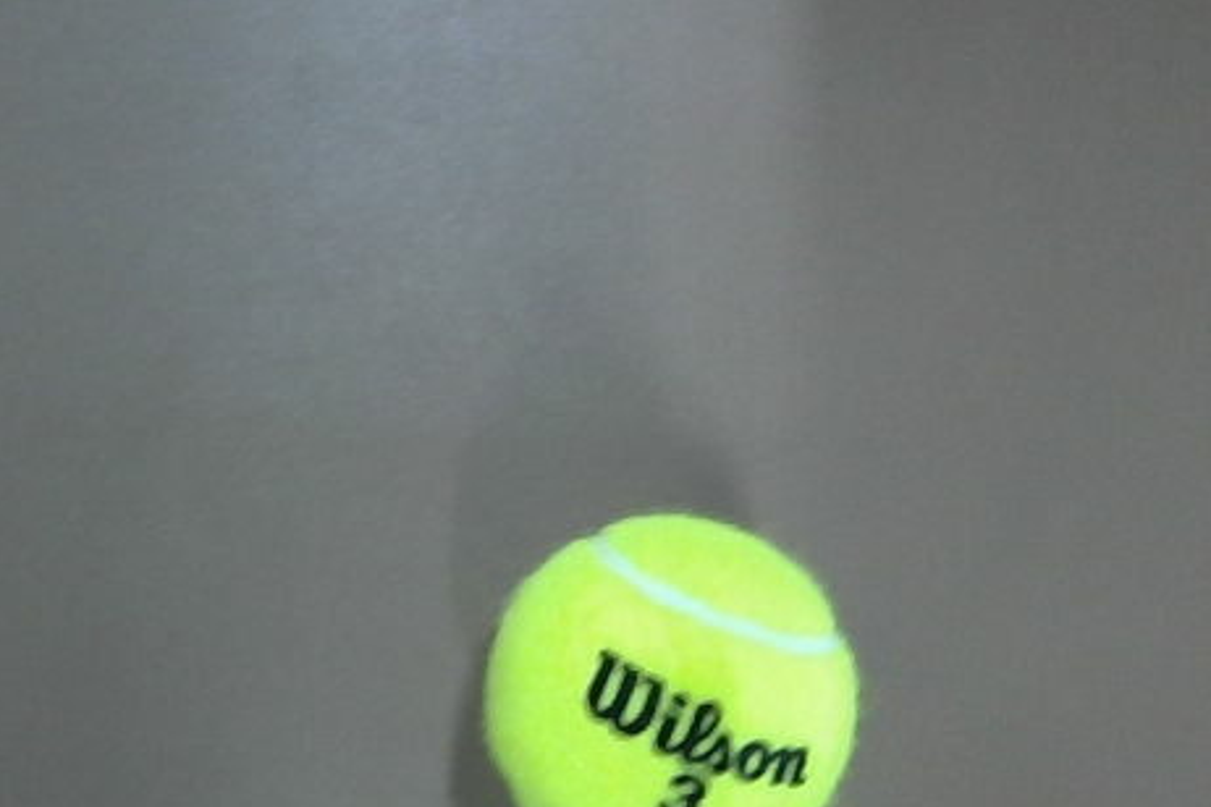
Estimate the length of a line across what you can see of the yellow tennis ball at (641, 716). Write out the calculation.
Physical size ≈ 6.8 cm
Edges: (509, 783), (835, 620)
Apparent size = √((835 - 509)² + (783 - 620)²) = 364 px
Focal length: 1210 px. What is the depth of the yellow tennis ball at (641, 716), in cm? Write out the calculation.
Distance = focal length × physical size / apparent size = 1210 × 6.8 / 364 = 22.6 cm
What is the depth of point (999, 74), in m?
0.299
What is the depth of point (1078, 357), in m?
0.292
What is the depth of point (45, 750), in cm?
24.9
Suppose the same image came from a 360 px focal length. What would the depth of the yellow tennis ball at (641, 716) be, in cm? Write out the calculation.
Distance = focal length × physical size / apparent size = 360 × 6.8 / 364 = 6.7 cm
